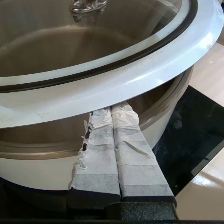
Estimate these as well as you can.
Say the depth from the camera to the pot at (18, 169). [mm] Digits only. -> 170
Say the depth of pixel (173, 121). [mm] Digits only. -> 320
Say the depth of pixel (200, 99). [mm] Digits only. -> 351
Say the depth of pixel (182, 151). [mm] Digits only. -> 289
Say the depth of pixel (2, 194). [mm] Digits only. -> 237
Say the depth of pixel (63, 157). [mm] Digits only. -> 160
